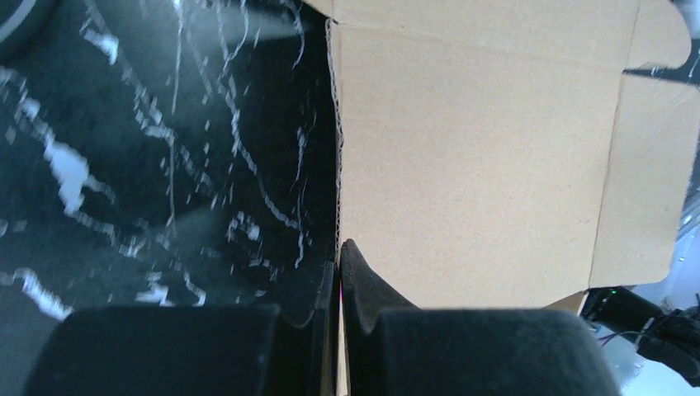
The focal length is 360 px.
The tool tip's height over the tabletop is 57 mm.
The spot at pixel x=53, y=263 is 0 mm above the tabletop.
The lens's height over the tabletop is 168 mm.
